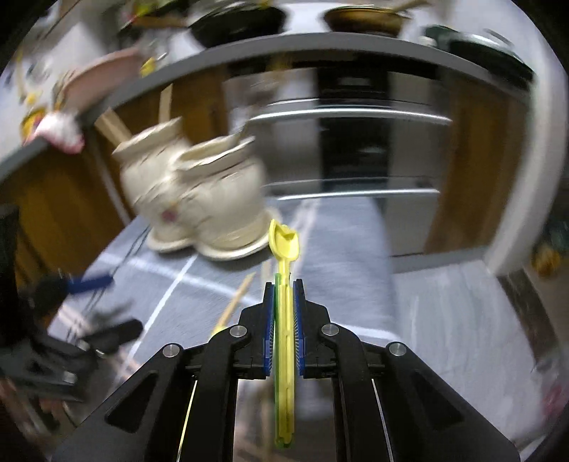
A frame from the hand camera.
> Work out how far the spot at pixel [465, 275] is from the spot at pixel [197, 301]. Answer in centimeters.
about 102 cm
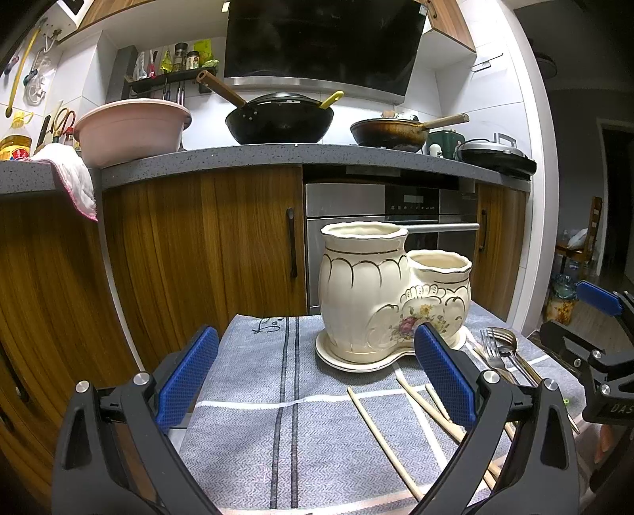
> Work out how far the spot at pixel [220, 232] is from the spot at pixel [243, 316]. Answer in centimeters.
about 20 cm
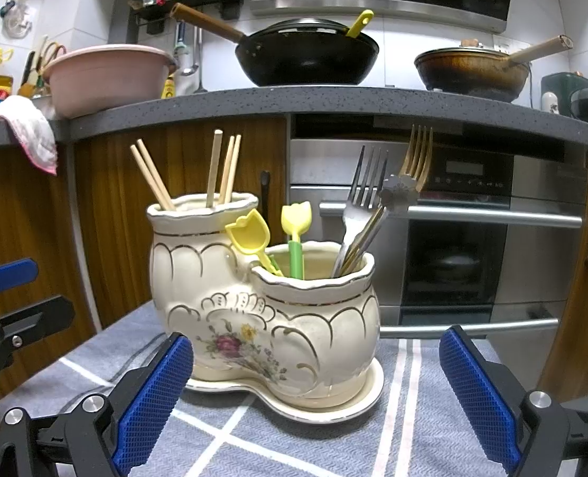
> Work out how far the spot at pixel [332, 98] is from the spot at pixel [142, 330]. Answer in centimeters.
about 41 cm
